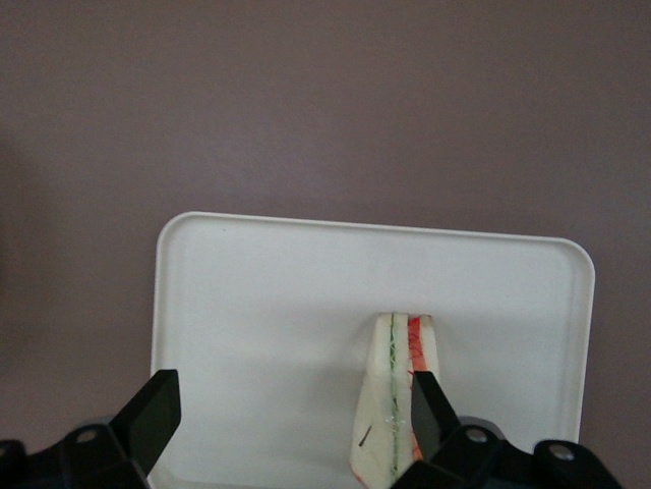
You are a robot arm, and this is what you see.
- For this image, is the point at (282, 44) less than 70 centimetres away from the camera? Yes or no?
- yes
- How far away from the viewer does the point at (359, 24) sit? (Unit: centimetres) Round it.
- 34 centimetres
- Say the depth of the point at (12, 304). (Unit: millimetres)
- 360 millimetres
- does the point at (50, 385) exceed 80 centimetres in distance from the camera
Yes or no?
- no
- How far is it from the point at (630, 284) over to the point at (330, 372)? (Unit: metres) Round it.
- 0.28 metres
